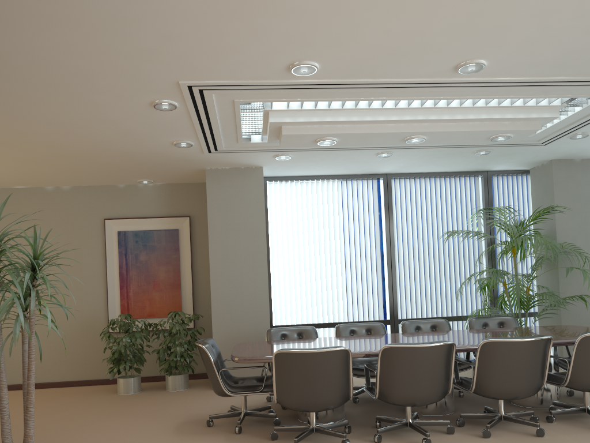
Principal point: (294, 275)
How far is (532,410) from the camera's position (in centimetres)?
468

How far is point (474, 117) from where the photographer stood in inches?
199

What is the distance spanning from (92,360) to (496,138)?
633cm

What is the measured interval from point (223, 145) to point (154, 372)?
12.4ft

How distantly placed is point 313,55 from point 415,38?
28.5 inches

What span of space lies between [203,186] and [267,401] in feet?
11.8

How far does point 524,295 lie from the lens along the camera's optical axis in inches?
320

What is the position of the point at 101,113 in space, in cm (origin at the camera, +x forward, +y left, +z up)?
(471, 180, 150)

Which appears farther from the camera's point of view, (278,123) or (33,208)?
(33,208)

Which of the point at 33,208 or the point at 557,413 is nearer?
the point at 557,413

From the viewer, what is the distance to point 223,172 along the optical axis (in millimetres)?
7020

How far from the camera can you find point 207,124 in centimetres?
513

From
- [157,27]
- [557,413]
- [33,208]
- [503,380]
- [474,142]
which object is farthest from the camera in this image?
[33,208]

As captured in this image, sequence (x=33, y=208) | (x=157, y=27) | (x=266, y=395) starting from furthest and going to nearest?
(x=33, y=208) → (x=266, y=395) → (x=157, y=27)

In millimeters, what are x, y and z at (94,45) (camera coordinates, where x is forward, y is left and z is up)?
(3431, 1352, 1550)

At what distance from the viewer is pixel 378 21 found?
328 centimetres

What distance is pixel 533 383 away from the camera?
14.1ft

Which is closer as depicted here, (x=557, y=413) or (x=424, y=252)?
(x=557, y=413)

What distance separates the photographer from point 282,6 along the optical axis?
3050 mm

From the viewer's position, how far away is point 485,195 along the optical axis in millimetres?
8012

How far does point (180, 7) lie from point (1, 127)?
2952 mm

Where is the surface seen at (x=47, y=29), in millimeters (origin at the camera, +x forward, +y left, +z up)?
(3198, 1558, 1546)

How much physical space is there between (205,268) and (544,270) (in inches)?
205
